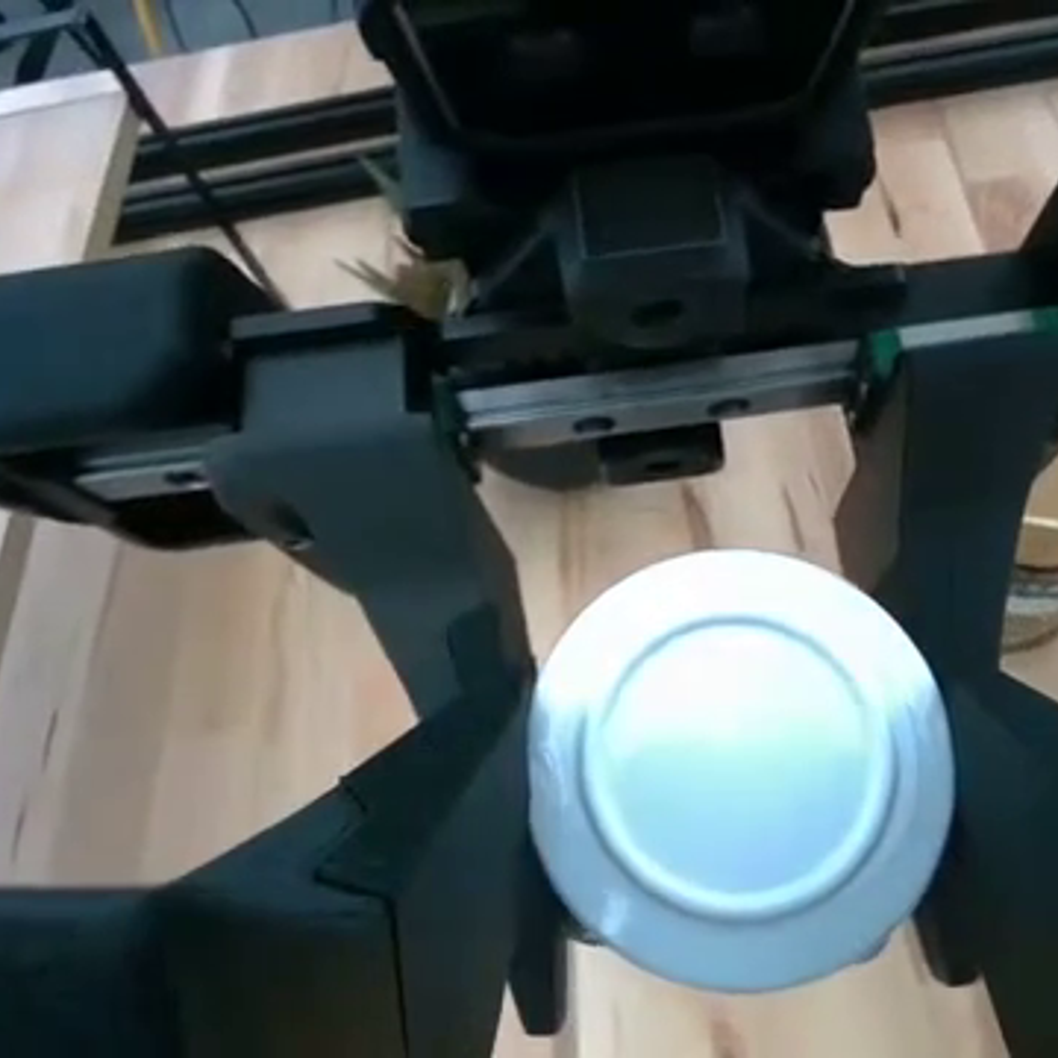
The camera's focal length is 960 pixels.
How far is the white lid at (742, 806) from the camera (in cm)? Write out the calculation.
Physical size ≈ 4.4 cm
Opposite edges: (742, 551), (742, 991)
Size in the image = 991 − 551 = 440 px
Depth = focal length × physical size / size in the image = 960 × 4.4 / 440 = 9.6 cm
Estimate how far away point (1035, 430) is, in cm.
11.8
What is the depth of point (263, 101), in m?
0.623
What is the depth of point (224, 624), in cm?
43.1
